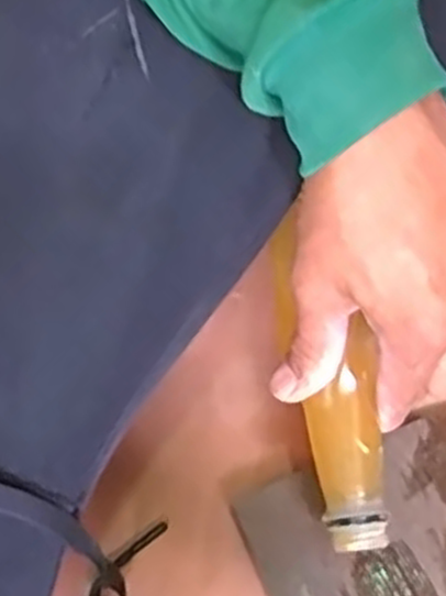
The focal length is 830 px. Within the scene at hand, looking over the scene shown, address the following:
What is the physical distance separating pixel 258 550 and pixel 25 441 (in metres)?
0.168

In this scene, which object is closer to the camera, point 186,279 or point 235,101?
point 186,279

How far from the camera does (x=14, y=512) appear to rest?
0.924 ft

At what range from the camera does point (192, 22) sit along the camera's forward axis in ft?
1.195

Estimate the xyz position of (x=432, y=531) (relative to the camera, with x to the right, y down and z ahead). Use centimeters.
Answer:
(10.9, 12.1, 42.4)

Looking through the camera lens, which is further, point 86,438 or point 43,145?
point 43,145

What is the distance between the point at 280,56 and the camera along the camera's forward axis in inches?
12.79

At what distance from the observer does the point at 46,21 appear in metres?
0.400

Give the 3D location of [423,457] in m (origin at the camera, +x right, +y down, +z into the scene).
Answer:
(0.108, 0.086, 0.442)

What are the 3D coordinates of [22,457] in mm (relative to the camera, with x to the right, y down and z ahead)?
(-71, 57, 295)

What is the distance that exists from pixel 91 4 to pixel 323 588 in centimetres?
30.3

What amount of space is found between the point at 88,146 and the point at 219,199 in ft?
0.200

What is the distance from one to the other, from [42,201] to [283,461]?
0.198 meters

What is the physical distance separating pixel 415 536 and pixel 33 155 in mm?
265

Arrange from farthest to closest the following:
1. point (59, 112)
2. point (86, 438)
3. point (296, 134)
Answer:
point (59, 112) → point (296, 134) → point (86, 438)

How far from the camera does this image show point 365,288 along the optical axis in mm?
345

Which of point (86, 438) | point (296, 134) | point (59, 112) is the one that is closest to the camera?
point (86, 438)

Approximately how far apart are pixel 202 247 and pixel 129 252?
3.0 cm

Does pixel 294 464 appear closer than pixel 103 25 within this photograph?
No

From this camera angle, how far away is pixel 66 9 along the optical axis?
0.400 meters

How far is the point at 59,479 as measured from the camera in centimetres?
29.7

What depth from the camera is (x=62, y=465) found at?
0.298 meters

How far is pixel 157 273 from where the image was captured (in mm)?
334
